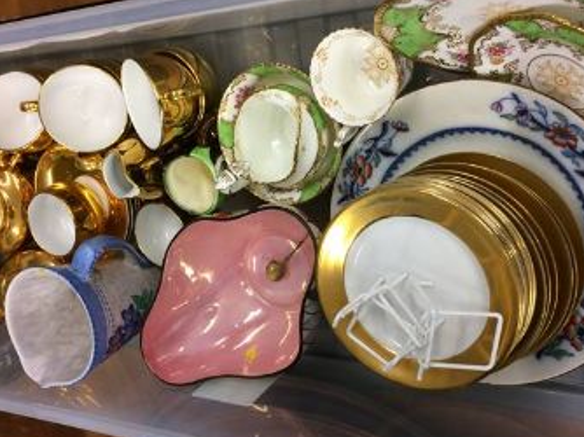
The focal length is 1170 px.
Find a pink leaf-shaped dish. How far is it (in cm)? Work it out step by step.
Position in the image: (231, 298)
Edges: (163, 380), (299, 217)
Apparent size = sqrt((299 - 163)^2 + (380 - 217)^2) = 212 px
Actual size: about 20.1 cm
Distance = focal length * actual size / apparent size = 1170 * 20.1 / 212 = 110.9 cm
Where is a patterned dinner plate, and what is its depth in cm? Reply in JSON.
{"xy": [551, 161], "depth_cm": 95.4}
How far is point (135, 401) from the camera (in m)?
1.145
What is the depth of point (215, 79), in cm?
112.4
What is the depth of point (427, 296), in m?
0.915
